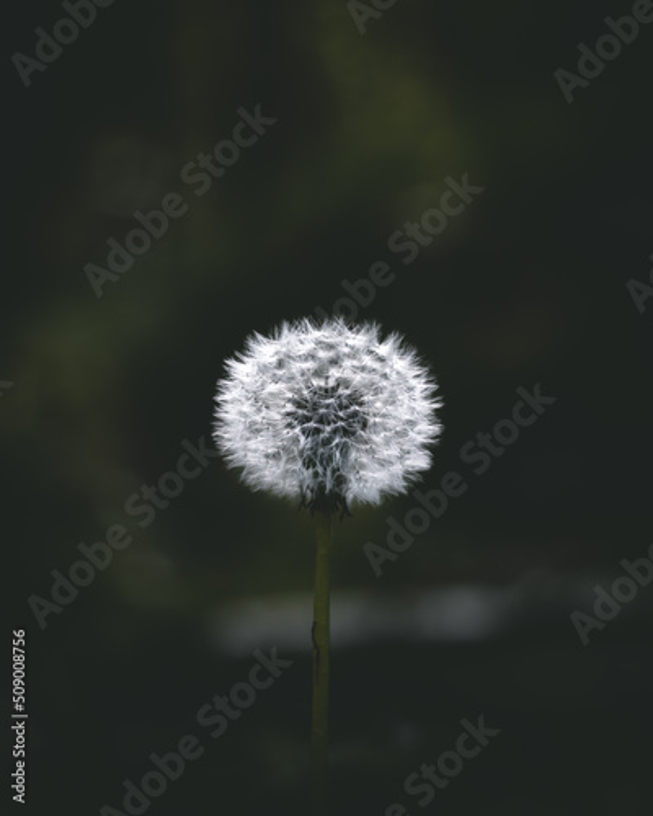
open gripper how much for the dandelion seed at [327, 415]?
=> about 4.5 cm
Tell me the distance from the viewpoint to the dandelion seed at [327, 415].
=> about 28.3 cm
